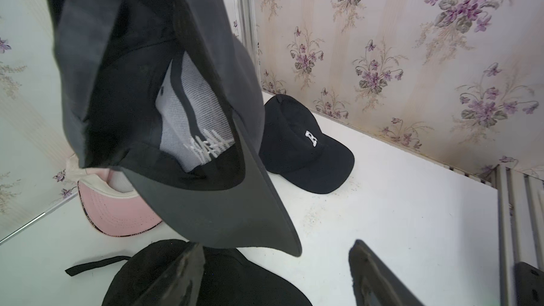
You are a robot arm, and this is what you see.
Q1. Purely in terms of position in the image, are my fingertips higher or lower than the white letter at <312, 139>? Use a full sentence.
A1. In the image, the fingertips appear lower than the white letter at <312, 139>.

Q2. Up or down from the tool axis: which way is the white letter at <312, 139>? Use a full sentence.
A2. In the gripper's frame, the vertical direction toward the white letter at <312, 139> is down.

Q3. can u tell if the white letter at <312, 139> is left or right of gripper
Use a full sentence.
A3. The white letter at <312, 139> lies to the gripper's right.

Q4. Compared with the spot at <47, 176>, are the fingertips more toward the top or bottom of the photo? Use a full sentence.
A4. The fingertips are nearer the bottom of the photo than the spot at <47, 176>.

